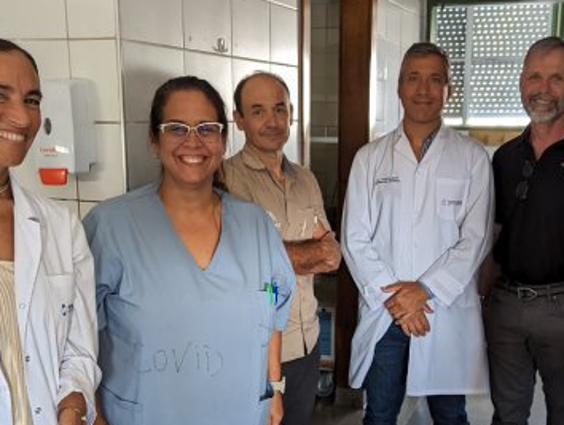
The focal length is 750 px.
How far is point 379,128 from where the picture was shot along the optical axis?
3.98 m

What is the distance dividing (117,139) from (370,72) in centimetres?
204

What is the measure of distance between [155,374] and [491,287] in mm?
1318

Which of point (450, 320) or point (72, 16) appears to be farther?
point (450, 320)

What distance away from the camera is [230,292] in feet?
5.60

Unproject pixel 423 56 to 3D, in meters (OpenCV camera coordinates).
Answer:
(0.46, -0.51, 2.48)

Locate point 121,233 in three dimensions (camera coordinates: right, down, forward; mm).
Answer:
(-354, 49, 1692)

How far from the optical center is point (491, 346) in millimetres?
2421

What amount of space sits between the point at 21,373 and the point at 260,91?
1.12 m

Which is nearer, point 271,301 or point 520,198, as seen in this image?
point 271,301

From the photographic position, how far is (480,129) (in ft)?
16.5

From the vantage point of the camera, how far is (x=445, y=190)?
245 cm

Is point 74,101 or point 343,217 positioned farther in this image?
point 343,217

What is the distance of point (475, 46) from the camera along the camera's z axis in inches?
193

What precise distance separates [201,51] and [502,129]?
3208 millimetres

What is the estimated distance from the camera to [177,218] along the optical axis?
175 centimetres

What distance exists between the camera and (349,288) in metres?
3.71

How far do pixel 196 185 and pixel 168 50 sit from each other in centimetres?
54

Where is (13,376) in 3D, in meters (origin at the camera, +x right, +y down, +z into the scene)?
(-0.49, 0.30, 1.39)

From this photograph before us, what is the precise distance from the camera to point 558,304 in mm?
2233

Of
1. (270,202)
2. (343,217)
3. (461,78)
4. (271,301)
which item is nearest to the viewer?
(271,301)

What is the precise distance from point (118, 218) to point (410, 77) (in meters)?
1.22

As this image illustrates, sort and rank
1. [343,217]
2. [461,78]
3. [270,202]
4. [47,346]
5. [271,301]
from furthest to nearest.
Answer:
[461,78], [343,217], [270,202], [271,301], [47,346]
